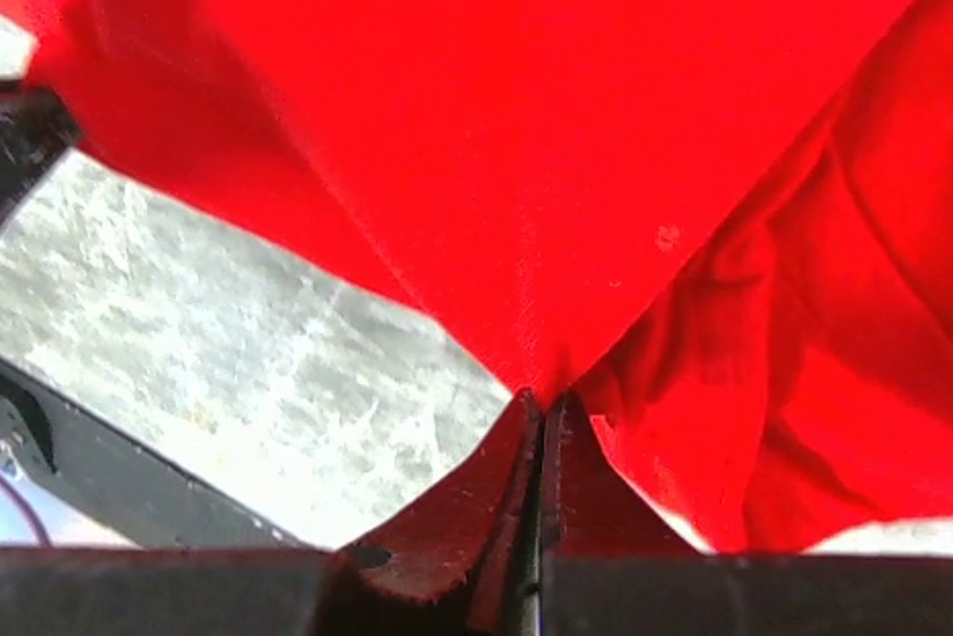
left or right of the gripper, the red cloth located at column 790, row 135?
The answer is right.
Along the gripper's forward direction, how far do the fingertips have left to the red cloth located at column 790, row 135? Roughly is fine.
About 2 cm.
